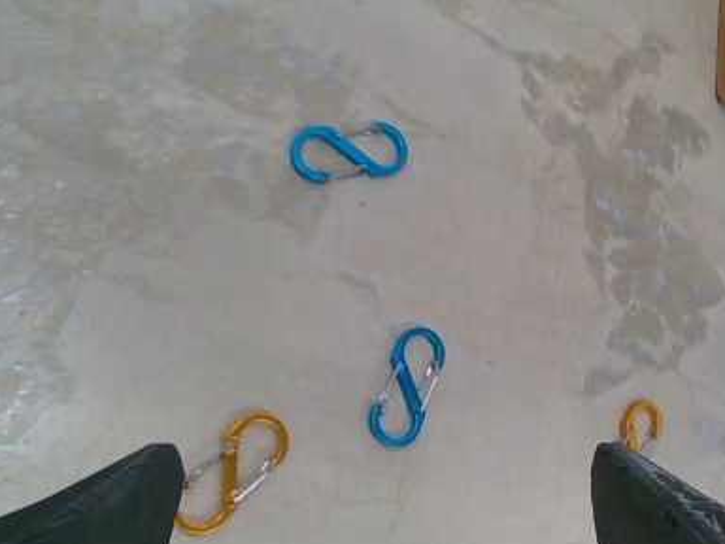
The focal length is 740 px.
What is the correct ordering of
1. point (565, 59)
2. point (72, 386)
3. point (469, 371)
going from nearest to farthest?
point (72, 386)
point (469, 371)
point (565, 59)

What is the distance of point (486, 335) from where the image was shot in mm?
324

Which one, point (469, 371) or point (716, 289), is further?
point (716, 289)

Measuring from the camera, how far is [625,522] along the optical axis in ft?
0.38

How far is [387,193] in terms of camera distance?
31.9cm

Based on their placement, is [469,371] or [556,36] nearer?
[469,371]

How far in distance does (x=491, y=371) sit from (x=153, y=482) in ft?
0.70

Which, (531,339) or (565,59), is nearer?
(531,339)

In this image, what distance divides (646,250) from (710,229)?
0.167 feet

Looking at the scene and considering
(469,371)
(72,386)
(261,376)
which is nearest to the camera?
(72,386)

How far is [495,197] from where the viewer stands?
340 millimetres

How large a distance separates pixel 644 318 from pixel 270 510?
210 mm

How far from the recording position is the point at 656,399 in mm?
356

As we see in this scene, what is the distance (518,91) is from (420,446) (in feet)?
0.58

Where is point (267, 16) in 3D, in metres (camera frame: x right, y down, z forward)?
(-0.038, -0.104, 0.313)

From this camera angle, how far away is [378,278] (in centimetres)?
31.0

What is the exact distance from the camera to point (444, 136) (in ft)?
1.10

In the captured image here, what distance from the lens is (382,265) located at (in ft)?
1.02

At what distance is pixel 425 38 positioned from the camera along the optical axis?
0.34 meters

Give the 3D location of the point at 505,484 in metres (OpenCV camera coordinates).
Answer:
(0.063, 0.094, 0.314)

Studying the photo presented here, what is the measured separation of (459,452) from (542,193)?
13.1cm

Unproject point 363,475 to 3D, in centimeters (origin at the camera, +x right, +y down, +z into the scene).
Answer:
(0.1, 8.2, 29.1)

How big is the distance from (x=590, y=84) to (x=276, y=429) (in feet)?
0.78
